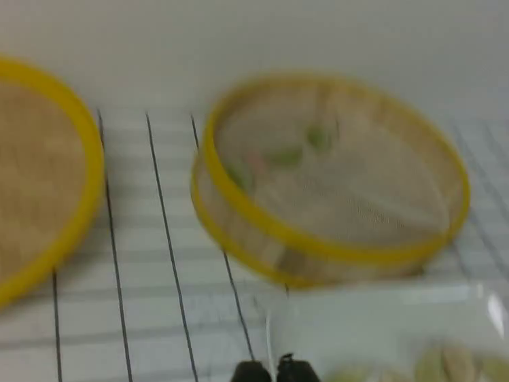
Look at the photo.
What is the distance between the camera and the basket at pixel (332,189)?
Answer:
Roughly 59.8 cm from the viewpoint.
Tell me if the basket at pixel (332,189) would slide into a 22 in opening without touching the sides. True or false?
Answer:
True.
